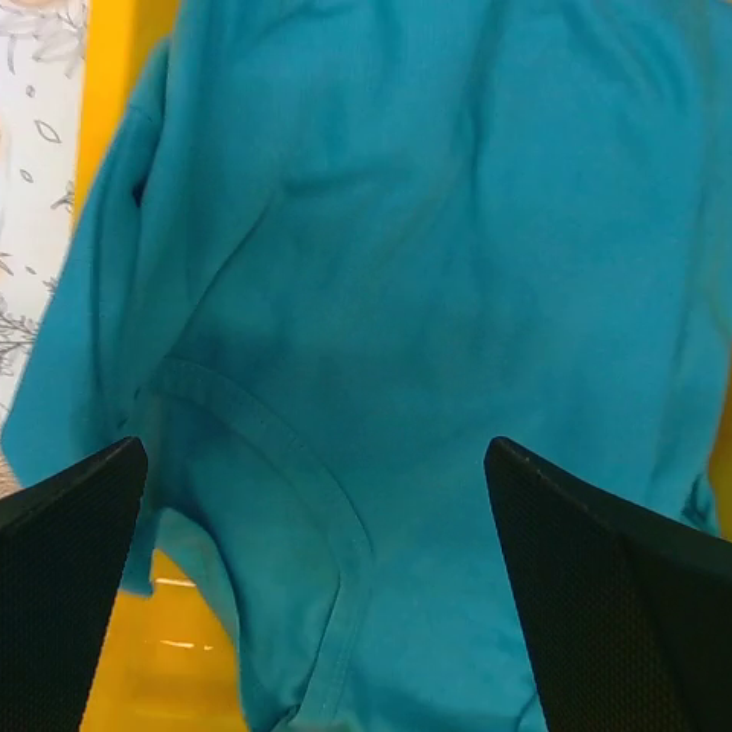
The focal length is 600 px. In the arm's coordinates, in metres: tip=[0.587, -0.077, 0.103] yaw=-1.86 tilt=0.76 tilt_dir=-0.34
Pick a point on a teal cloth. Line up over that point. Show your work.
Teal cloth: at (391, 235)
Where the gripper would land: (308, 400)
Offset right in the picture ≈ 0.030 m
Offset up in the picture ≈ 0.061 m
Picture right, in the arm's axes = (cos(yaw), sin(yaw)) = (cos(-1.86), sin(-1.86)) = (-0.285, -0.958)
Picture up, in the arm's axes = (-sin(yaw), cos(yaw)) = (0.958, -0.285)
Move = offset right × picture right + offset up × picture up = 0.030 × (-0.285, -0.958) + 0.061 × (0.958, -0.285) = (0.050, -0.046) m
Goal = tip + move = (0.587, -0.077) + (0.050, -0.046) = (0.637, -0.123) m
Length of the move = √(0.050² + (-0.046)²) = 0.068 m
Lined up already (within 0.02 m)? 0.068 ≥ 0.02, so no
